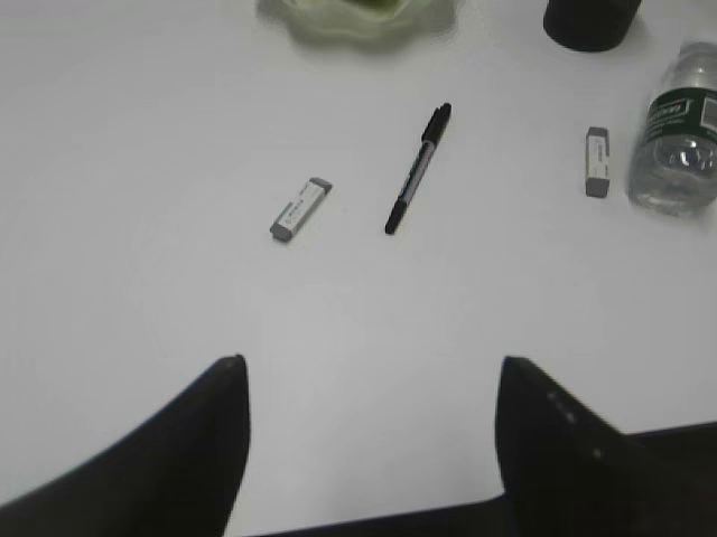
Question: Which has the larger distance to the camera, the eraser located at column 301, row 210 or the point at column 473, row 402?
1: the point at column 473, row 402
2: the eraser located at column 301, row 210
Answer: 2

Question: Which has the larger distance to the camera, the point at column 242, row 463 or the point at column 425, row 182?
1: the point at column 425, row 182
2: the point at column 242, row 463
Answer: 1

Question: Which has the larger distance to the camera, the point at column 707, row 220 or the point at column 11, row 110?
1: the point at column 707, row 220
2: the point at column 11, row 110
Answer: 2

